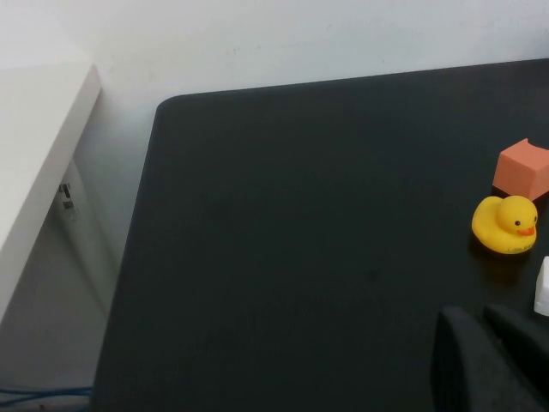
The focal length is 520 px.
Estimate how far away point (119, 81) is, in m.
0.71
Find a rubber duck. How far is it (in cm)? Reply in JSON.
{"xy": [503, 222], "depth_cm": 42.9}
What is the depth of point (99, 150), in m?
0.78
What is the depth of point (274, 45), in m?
0.70
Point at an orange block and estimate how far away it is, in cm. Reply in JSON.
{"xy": [523, 163], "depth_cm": 47.8}
